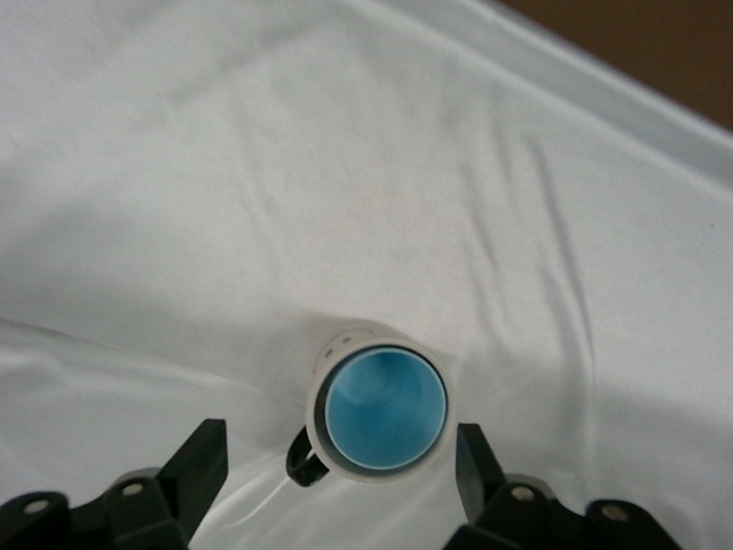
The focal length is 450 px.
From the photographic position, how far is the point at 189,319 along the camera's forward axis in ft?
1.087

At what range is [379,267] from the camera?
352 millimetres

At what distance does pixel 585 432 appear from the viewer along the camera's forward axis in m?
0.395

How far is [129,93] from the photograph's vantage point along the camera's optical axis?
0.312 metres

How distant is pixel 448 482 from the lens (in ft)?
1.238

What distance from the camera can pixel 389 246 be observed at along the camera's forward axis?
0.352 m

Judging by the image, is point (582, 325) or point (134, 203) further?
point (582, 325)

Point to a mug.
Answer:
(348, 344)

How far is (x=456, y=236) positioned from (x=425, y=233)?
0.086ft

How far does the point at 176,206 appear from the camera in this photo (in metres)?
0.323

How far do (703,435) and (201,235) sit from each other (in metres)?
0.485

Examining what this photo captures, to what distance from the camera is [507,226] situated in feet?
1.202

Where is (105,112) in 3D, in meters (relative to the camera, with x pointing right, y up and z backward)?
(-0.186, 0.118, -0.311)

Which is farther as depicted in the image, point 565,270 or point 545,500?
point 565,270

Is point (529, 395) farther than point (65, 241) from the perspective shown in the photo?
Yes

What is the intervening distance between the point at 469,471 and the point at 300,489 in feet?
0.873

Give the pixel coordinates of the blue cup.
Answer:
(386, 410)

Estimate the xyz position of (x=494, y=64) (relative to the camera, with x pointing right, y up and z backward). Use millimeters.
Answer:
(99, 172, -352)

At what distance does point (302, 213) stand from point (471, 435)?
23.7 cm
